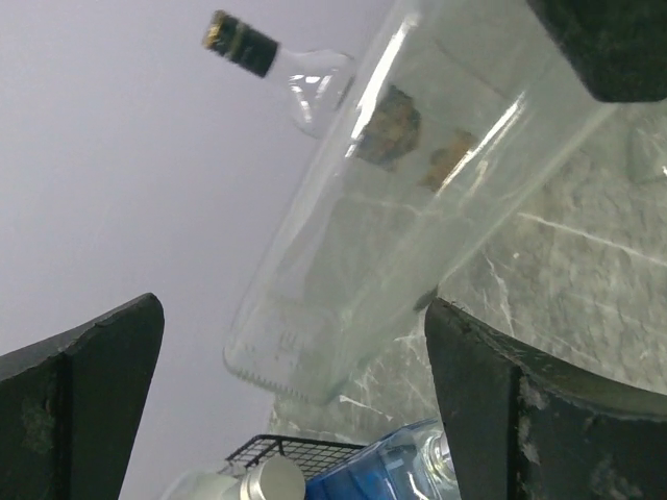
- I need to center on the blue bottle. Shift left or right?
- right
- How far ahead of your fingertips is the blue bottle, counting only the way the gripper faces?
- 0.6 cm
